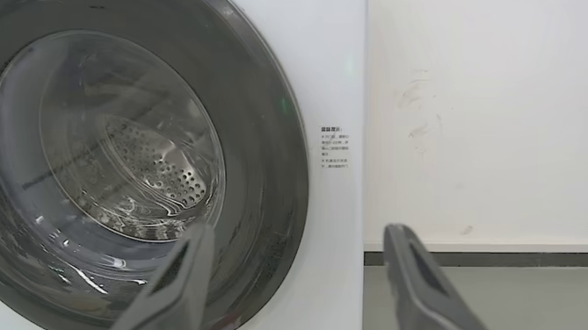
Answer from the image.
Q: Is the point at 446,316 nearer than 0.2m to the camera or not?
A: yes
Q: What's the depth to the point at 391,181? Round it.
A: The point at 391,181 sits about 1.12m away.
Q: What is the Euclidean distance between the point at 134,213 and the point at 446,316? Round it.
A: Just about 0.57m.
